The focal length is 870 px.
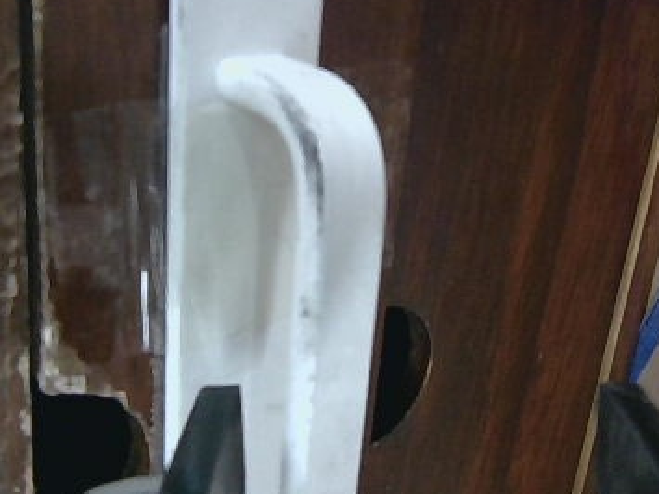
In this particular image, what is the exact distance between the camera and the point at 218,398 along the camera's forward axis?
0.146 metres

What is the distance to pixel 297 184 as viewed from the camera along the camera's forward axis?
5.21 inches

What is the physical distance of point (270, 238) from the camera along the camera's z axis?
0.162m

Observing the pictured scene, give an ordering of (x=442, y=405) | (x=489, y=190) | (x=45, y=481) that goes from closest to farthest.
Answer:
(x=45, y=481), (x=489, y=190), (x=442, y=405)

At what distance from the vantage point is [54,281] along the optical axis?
0.146 metres

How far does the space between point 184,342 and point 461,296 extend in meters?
0.083

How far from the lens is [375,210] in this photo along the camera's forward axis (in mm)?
135

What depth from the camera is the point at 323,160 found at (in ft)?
0.422

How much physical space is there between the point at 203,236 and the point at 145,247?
0.010 metres

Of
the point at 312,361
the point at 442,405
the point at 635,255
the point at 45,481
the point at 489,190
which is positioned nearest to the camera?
the point at 312,361

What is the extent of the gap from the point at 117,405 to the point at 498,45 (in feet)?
0.367

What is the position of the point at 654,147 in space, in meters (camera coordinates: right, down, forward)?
(0.093, -0.028, 0.245)

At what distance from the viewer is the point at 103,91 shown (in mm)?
140

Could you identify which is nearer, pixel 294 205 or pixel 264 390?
pixel 294 205

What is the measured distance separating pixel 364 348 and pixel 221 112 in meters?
0.046

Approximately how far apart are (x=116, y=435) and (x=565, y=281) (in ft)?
0.432

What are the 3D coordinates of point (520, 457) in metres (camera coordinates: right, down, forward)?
(0.058, 0.064, 0.263)

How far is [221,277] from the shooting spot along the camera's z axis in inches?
6.27

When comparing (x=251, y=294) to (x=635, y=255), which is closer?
(x=251, y=294)

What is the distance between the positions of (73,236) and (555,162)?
0.419 feet

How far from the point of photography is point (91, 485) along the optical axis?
174 millimetres

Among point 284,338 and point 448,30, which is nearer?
point 284,338

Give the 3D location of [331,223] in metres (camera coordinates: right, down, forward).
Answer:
(0.000, -0.004, 0.131)
